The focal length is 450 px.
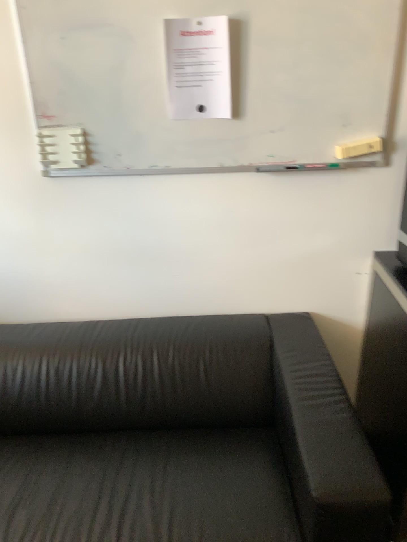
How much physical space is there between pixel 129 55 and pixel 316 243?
929 mm

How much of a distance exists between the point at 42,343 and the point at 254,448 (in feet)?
2.88

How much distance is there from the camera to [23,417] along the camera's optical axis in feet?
5.40

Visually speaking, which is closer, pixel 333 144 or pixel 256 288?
pixel 333 144

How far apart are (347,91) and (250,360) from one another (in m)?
0.98

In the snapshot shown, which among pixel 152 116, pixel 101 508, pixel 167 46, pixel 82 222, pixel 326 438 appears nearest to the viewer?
pixel 326 438

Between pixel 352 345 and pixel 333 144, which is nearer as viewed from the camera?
pixel 333 144

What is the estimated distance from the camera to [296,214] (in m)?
1.66

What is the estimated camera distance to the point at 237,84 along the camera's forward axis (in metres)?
1.46

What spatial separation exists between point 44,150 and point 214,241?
69 centimetres

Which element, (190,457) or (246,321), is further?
(246,321)

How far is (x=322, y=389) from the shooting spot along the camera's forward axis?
150 centimetres

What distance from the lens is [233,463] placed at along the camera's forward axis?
4.68 ft

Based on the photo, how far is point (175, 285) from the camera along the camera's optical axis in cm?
181

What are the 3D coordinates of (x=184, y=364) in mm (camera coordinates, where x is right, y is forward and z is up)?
(-66, 1629, -360)

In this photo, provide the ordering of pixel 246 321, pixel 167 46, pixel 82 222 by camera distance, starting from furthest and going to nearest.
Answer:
pixel 246 321 > pixel 82 222 > pixel 167 46

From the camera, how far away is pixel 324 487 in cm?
108

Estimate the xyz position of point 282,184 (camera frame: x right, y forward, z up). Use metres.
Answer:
(0.29, 1.62, 0.29)

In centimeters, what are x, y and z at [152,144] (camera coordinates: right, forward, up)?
(-17, 156, 42)

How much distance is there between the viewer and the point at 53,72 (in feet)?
4.82

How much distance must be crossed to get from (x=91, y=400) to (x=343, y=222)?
1.13m

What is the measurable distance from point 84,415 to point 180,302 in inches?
21.9

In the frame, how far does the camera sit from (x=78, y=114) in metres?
1.52
